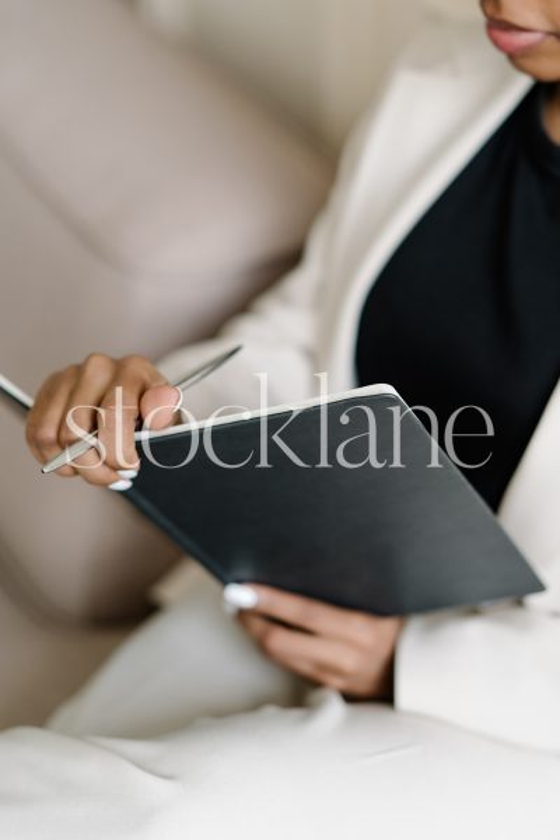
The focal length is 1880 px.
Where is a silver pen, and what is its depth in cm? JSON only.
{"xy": [181, 387], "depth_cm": 98.2}
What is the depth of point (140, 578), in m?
1.299
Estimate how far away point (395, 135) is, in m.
1.244
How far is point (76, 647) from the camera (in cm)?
125.1
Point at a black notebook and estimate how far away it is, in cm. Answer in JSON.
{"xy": [332, 506], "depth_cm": 99.4}
